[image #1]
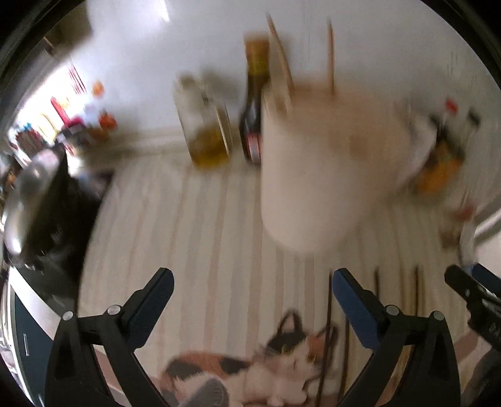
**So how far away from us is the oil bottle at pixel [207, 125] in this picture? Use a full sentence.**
The oil bottle at pixel [207, 125] appears at a camera distance of 289 millimetres.

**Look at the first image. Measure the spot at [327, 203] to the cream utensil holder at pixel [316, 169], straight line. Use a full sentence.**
The actual distance between the spot at [327, 203] and the cream utensil holder at pixel [316, 169] is close to 45 millimetres.

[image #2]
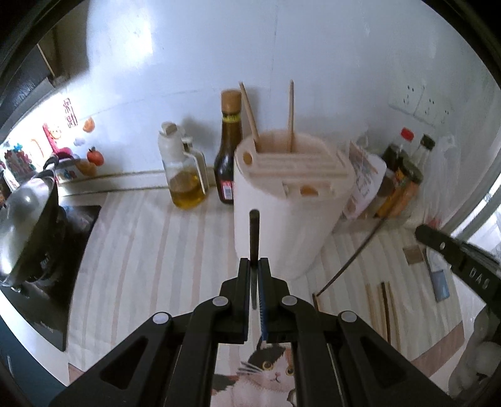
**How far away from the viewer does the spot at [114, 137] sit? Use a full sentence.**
The spot at [114, 137] has a depth from the camera of 330 millimetres.

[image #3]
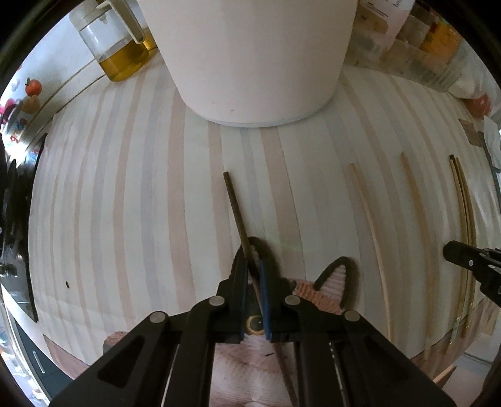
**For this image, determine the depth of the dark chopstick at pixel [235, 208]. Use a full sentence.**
The camera's distance to the dark chopstick at pixel [235, 208] comes out to 137 millimetres.

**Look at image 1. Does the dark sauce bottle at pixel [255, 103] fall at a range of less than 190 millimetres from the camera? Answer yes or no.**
no

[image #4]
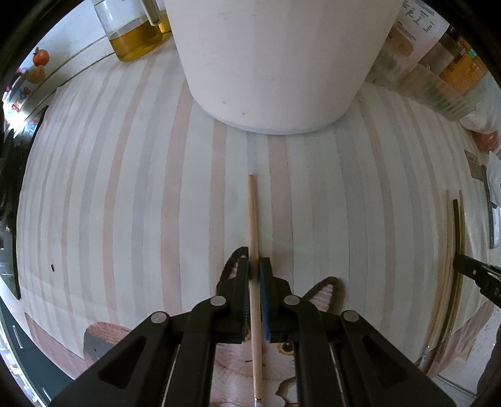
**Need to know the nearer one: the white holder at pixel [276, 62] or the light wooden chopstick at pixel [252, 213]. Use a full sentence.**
Comparing the white holder at pixel [276, 62] with the light wooden chopstick at pixel [252, 213], the nearer to the camera is the white holder.

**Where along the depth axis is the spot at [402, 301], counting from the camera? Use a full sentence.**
The estimated depth of the spot at [402, 301] from the camera is 118 millimetres.

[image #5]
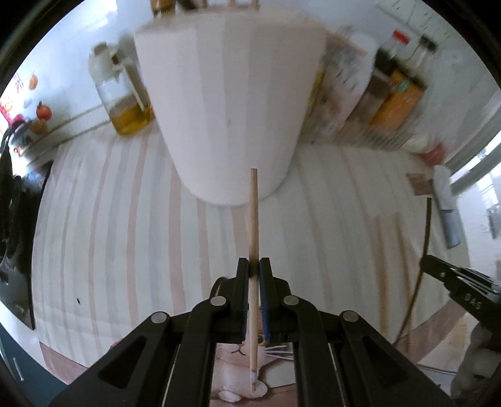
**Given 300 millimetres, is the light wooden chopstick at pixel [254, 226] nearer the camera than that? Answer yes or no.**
yes

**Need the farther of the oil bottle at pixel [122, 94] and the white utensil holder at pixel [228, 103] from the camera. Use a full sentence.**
Of the pair the oil bottle at pixel [122, 94] and the white utensil holder at pixel [228, 103], the one farther out is the oil bottle.

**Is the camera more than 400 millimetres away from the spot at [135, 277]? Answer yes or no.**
no

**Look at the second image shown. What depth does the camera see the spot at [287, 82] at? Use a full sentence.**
The camera sees the spot at [287, 82] at a depth of 276 millimetres.

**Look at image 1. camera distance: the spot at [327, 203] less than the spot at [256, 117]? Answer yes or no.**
yes

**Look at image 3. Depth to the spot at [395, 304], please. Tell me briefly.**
The depth of the spot at [395, 304] is 114 millimetres.

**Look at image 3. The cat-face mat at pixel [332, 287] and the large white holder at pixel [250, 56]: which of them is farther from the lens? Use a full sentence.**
From the camera's viewpoint, the farther of the cat-face mat at pixel [332, 287] and the large white holder at pixel [250, 56] is the cat-face mat.

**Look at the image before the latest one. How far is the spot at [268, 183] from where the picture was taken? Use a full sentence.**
The range from the camera to the spot at [268, 183] is 135 millimetres.

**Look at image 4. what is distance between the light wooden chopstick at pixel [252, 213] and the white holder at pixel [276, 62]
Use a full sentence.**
Measured point to point, the light wooden chopstick at pixel [252, 213] and the white holder at pixel [276, 62] are 94 millimetres apart.

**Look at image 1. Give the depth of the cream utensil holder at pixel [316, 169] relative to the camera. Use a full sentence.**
Looking through the camera, the cream utensil holder at pixel [316, 169] is about 135 millimetres away.

